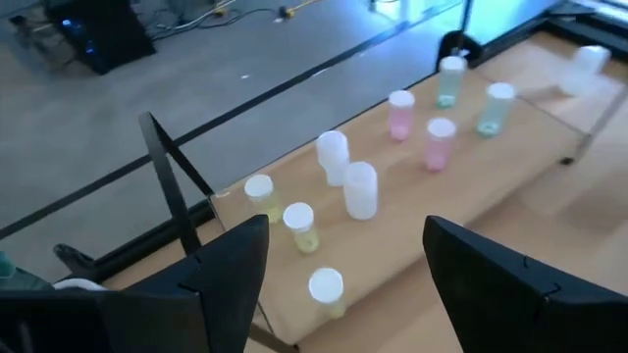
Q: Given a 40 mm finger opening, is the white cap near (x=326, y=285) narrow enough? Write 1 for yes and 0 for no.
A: 1
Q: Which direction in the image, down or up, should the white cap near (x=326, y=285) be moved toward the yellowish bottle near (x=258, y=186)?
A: up
